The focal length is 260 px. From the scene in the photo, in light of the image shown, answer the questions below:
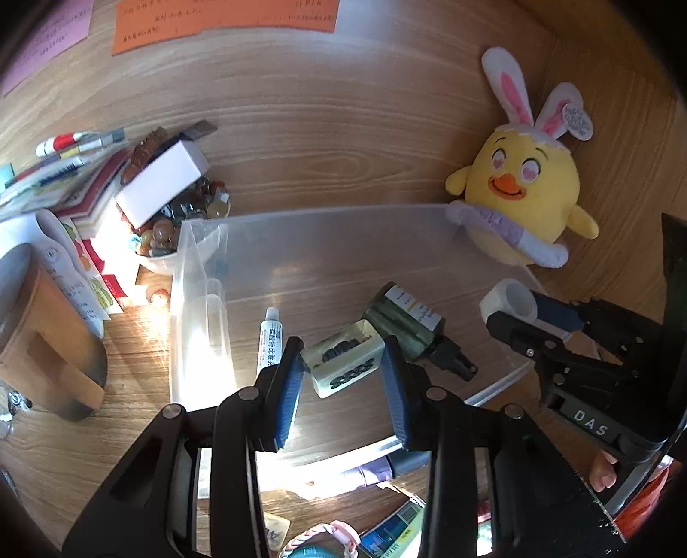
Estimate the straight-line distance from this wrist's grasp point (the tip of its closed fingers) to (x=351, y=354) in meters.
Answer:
0.028

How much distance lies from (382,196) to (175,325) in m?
0.290

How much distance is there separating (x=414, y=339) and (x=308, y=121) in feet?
0.730

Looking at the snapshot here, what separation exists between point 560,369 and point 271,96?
29.8 centimetres

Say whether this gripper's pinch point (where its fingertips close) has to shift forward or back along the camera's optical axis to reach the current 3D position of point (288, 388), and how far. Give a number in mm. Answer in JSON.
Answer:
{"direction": "back", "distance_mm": 47}

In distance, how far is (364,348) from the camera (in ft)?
0.348

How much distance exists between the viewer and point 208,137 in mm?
204

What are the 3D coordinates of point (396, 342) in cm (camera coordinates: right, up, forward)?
(2.3, -2.7, 10.9)

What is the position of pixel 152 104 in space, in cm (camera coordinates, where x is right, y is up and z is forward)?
(-17.5, 16.0, 15.3)

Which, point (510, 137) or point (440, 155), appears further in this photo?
point (440, 155)

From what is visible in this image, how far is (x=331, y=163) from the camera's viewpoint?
0.900ft

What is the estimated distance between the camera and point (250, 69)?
17.1 centimetres

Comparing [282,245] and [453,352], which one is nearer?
[453,352]

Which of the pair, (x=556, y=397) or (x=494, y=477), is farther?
(x=556, y=397)

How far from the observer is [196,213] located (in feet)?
0.619

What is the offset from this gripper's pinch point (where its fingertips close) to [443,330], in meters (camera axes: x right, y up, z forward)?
(0.073, -0.003, 0.050)

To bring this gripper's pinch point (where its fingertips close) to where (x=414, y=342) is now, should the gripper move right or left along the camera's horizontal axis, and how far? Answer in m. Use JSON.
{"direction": "right", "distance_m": 0.048}

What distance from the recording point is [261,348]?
0.171m

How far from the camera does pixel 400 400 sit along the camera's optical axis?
2.97 inches

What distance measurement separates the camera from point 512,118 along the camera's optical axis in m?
0.246

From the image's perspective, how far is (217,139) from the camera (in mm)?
210

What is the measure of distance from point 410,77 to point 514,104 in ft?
0.462

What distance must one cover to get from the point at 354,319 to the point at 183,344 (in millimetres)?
140

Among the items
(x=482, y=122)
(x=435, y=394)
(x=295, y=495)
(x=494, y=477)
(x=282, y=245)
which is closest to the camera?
(x=494, y=477)

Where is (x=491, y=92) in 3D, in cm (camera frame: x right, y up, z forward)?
(19.5, 24.5, 24.2)

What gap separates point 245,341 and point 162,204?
0.412 ft

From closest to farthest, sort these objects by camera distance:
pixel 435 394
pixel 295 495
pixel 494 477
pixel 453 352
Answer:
pixel 494 477, pixel 435 394, pixel 295 495, pixel 453 352
